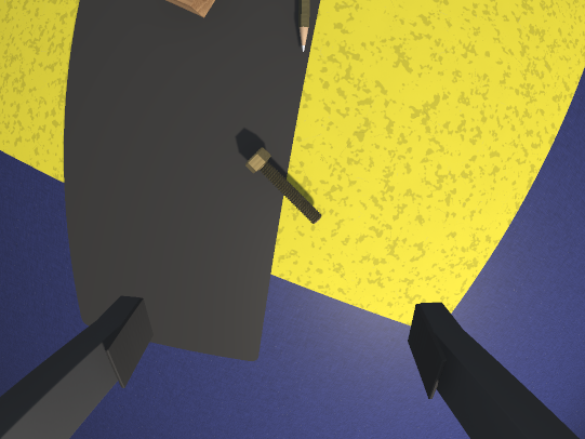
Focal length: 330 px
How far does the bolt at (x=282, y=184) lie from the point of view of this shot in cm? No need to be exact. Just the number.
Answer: 28
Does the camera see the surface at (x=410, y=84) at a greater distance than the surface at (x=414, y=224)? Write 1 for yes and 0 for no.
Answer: 0
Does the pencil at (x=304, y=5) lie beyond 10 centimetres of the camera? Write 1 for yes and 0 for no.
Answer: 1
